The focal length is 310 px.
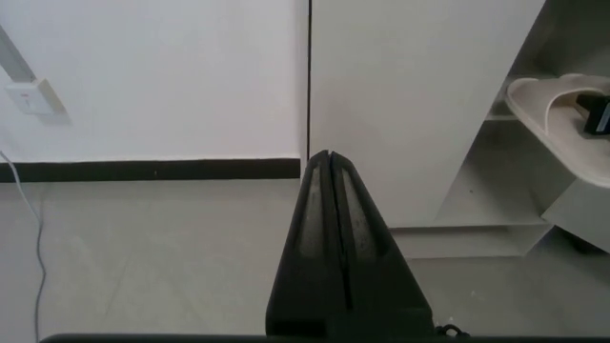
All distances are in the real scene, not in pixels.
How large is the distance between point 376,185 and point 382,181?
1.1cm

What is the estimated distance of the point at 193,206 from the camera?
0.674 meters

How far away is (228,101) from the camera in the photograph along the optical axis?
0.594 m

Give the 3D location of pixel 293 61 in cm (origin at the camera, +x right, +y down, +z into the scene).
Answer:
(-2.1, -19.9, 54.3)

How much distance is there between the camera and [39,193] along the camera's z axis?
692 mm

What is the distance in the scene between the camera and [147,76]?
554 mm

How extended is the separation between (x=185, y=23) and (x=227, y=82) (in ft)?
0.374

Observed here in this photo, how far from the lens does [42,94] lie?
551 millimetres

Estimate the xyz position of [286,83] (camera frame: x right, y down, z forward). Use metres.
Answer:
(-0.034, -0.168, 0.571)

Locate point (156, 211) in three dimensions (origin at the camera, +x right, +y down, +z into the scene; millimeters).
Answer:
(-318, 79, 665)

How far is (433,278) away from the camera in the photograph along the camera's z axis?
1.938 ft

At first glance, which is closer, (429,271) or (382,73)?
(382,73)

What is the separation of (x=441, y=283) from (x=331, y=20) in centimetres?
51.8

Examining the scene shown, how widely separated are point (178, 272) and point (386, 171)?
0.430 meters

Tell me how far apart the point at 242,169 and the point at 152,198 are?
208 millimetres

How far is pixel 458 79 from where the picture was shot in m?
0.323

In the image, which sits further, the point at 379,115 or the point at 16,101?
the point at 16,101

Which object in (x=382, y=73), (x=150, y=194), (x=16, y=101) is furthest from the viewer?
(x=150, y=194)

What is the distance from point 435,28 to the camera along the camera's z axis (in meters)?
0.284

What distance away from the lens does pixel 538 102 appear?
345 mm

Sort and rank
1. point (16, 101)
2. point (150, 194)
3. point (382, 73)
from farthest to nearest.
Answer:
1. point (150, 194)
2. point (16, 101)
3. point (382, 73)

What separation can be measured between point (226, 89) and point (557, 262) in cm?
72.9

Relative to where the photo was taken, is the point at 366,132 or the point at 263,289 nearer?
the point at 366,132
